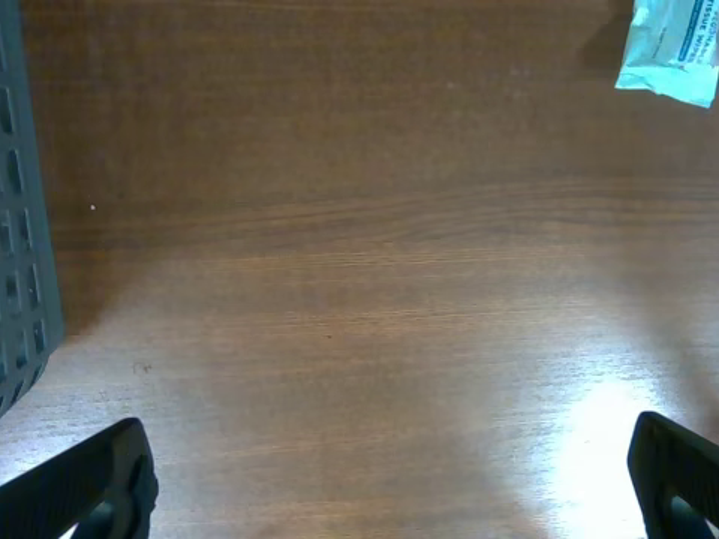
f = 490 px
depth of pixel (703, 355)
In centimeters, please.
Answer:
40 cm
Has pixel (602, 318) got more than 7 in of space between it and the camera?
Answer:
yep
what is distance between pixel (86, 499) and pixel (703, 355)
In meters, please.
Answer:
0.48 m
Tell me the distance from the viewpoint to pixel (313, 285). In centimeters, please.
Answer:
39 cm
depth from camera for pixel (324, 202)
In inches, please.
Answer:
15 in
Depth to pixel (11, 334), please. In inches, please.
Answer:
12 in
